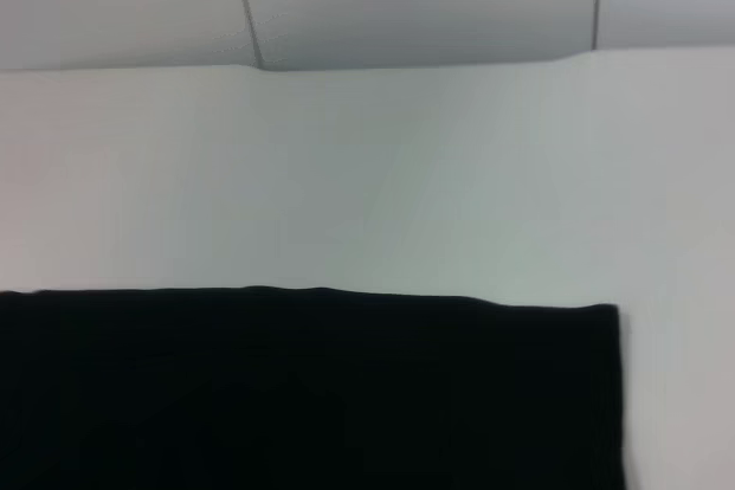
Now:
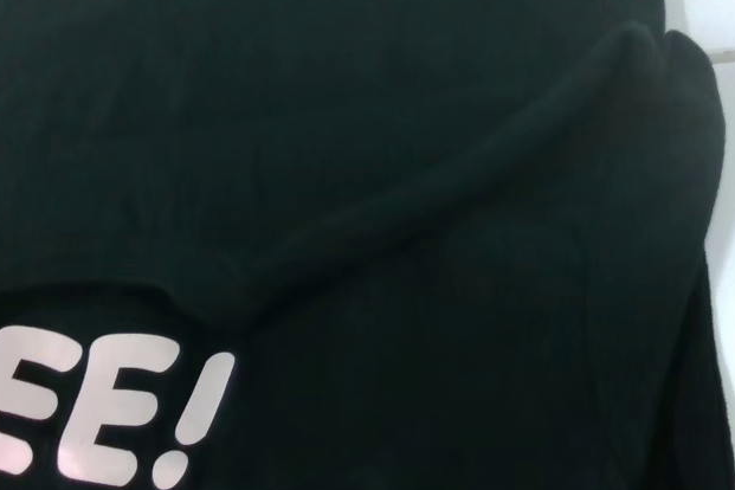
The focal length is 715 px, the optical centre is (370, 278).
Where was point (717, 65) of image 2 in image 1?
out of view
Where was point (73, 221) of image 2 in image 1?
out of view
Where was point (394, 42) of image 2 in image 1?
out of view
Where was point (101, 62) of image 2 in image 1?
[131, 456]
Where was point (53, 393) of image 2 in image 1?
out of view
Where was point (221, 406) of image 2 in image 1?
out of view
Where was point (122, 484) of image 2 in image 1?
out of view
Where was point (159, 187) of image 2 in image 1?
out of view
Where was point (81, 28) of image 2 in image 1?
[119, 414]
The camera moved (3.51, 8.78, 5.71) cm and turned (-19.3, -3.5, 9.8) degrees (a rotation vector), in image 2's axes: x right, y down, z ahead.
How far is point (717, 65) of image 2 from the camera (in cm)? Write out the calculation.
Match in image 1: out of view, so can't triangulate
Depth by eye ≈ 26.6 cm
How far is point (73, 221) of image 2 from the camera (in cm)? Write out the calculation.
Match in image 1: out of view, so can't triangulate
Depth by eye ≈ 31.1 cm
